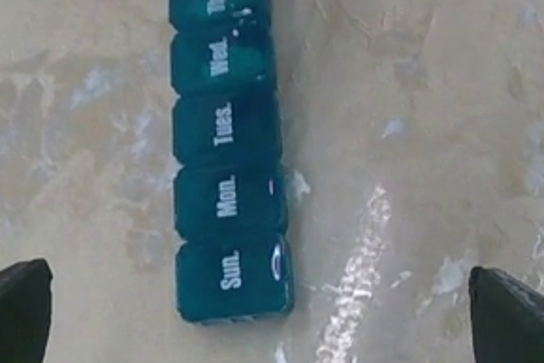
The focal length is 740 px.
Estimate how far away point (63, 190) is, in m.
0.302
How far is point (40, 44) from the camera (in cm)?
33.1
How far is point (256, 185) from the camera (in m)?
0.260
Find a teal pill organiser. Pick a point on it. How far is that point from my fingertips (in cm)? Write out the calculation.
Where the fingertips would meet: at (257, 289), depth: about 14.8 cm
Teal pill organiser: at (230, 279), depth: about 25.0 cm
Ahead = object depth - fingertip depth = 25.0 - 14.8 = 10.2 cm
Right of the fingertips: about -1.5 cm
Down from the fingertips: about 1.4 cm
Total distance = sqrt(ahead^2 + right^2 + down^2) = sqrt(10.2^2 + (-1.5)^2 + 1.4^2) = 10.4 cm
